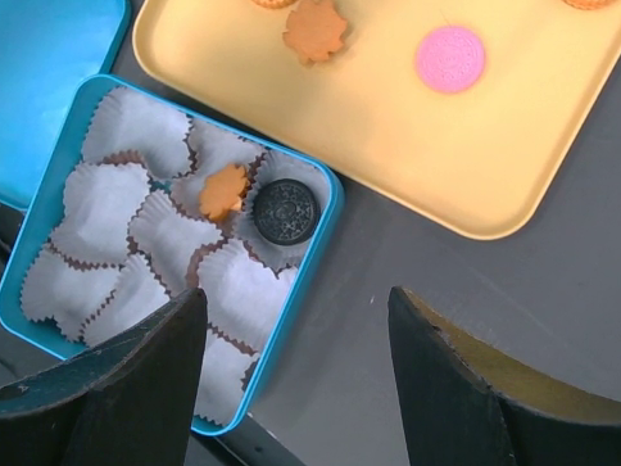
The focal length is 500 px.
distance from camera to the surface at x=610, y=50? Use millimeters. Roughly is fine. -> Around 315 millimetres
Tell me the distance between the camera and the surface at x=202, y=87. Use millimeters. Roughly is fine. -> Around 360 millimetres
What is the Euclidean distance between the surface at x=498, y=193 and the surface at x=610, y=50? Use millimeters. Roughly is fine. -> Around 112 millimetres
I want to know how far the surface at x=327, y=254 is from the camera. Use millimeters. Roughly is fine. -> Around 349 millimetres
Work out how far the surface at x=498, y=193 is from the camera's viewpoint. Use millimeters. Roughly is fine. -> Around 329 millimetres
How far into the scene is the surface at x=100, y=315, counting from the camera? Use millimeters. Roughly is fine. -> Around 348 millimetres
What's the camera depth reading for the surface at x=498, y=345? Use millimeters. Roughly is fine. -> Around 332 millimetres
Along the viewing direction, how far away is the surface at x=1, y=189? Use millimeters. Roughly is fine. -> Around 387 millimetres
